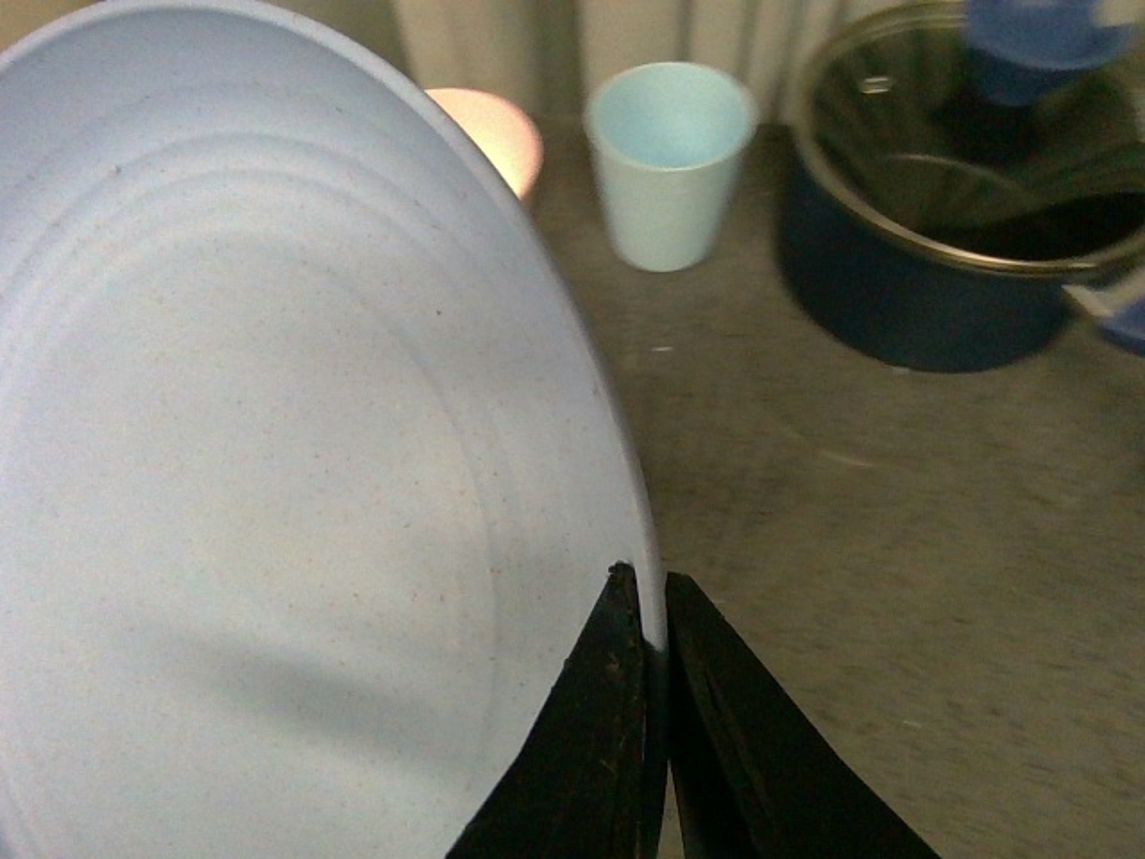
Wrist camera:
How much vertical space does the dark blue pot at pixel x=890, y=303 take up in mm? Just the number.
73
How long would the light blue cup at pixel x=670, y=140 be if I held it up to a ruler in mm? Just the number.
104
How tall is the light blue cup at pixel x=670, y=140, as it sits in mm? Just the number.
81
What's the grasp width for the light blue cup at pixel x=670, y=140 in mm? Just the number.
70
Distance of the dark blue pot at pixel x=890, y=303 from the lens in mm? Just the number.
323
